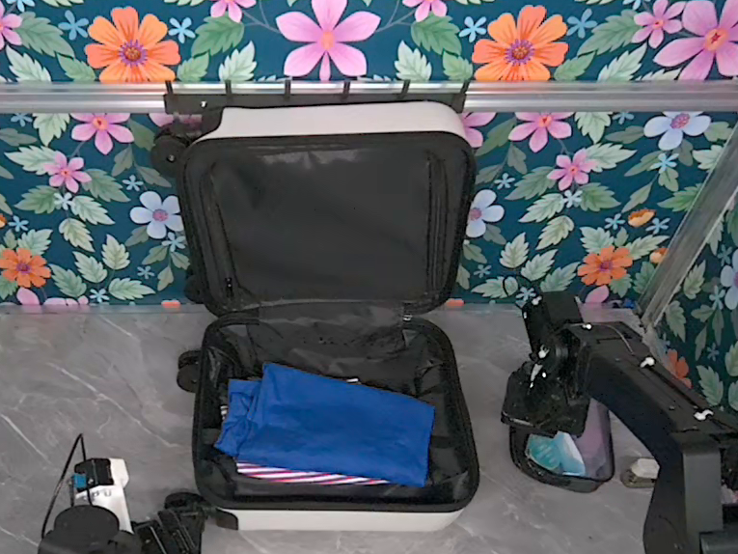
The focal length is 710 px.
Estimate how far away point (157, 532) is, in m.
0.711
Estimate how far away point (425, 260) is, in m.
1.006
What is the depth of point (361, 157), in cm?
87.4
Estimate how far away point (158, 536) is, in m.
0.711
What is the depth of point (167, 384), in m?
1.119
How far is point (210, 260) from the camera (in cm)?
100.3
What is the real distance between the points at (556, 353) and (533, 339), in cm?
10.0
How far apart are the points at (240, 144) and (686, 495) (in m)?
0.594
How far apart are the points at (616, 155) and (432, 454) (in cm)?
52.0
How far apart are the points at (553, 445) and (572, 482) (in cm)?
5.9
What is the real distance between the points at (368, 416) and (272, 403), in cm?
13.6
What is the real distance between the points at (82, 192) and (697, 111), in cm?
89.6
